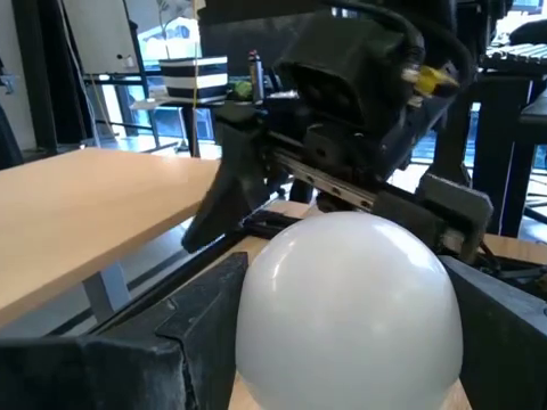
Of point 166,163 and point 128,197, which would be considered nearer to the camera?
point 128,197

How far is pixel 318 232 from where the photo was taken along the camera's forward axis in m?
0.091

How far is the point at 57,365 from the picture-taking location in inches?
1.48

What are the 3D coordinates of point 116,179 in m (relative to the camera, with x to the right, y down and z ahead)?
(-0.338, -0.055, 0.826)

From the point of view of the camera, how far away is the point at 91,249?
55.2cm

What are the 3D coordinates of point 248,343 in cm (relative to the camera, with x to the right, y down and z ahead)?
(-0.5, 3.2, 8.5)

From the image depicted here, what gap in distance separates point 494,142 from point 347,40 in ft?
1.504

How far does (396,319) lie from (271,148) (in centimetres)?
17.2

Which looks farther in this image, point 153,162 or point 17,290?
point 153,162

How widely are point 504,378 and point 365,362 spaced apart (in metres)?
0.028

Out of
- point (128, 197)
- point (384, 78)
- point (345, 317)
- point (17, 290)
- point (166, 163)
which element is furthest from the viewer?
point (166, 163)

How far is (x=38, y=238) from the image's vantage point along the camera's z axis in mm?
597

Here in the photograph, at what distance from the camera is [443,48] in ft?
0.650

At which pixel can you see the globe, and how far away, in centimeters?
(258,308), 8.5 centimeters

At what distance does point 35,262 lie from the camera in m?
0.533

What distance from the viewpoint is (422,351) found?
76 millimetres

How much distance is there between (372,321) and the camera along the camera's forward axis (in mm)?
76

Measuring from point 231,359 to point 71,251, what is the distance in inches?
21.39
